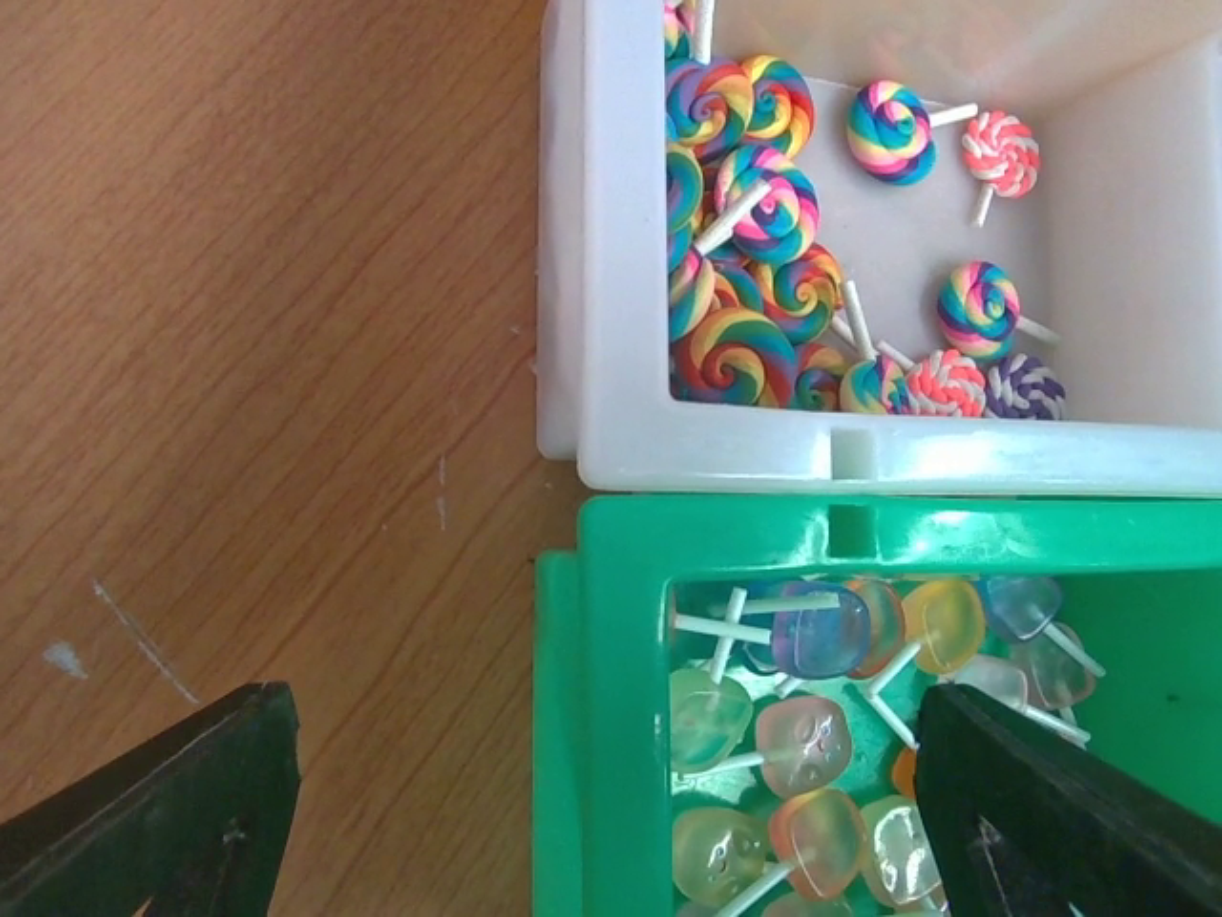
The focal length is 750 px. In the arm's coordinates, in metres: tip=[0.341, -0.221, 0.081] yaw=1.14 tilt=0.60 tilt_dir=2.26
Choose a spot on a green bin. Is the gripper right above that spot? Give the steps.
Green bin: at (611, 650)
Where the gripper would land: (609, 731)
Offset right in the picture ≈ -0.002 m
Offset up in the picture ≈ 0.012 m
Picture right, in the arm's axes = (cos(yaw), sin(yaw)) = (cos(1.14), sin(1.14)) = (0.418, 0.909)
Picture up, in the arm's axes = (-sin(yaw), cos(yaw)) = (-0.909, 0.418)
Move = offset right × picture right + offset up × picture up = -0.002 × (0.418, 0.909) + 0.012 × (-0.909, 0.418) = (-0.012, 0.003) m
Goal = tip + move = (0.341, -0.221) + (-0.012, 0.003) = (0.329, -0.218) m
Distance to move = √((-0.012)² + 0.003²) = 0.012 m
Lined up (within 0.02 m)? 0.012 < 0.02, so yes
